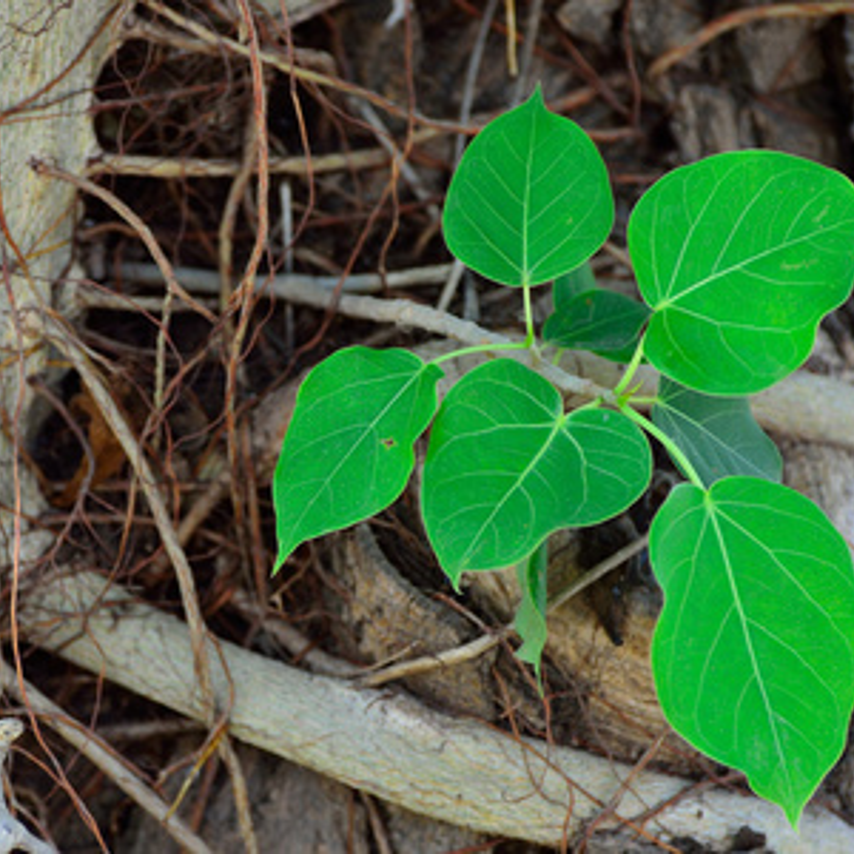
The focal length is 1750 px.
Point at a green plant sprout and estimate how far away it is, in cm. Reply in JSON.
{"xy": [599, 454], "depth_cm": 55.8}
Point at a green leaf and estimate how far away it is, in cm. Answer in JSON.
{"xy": [758, 633], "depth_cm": 54.5}
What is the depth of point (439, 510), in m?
0.55
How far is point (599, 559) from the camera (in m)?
0.65
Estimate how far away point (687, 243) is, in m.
0.57
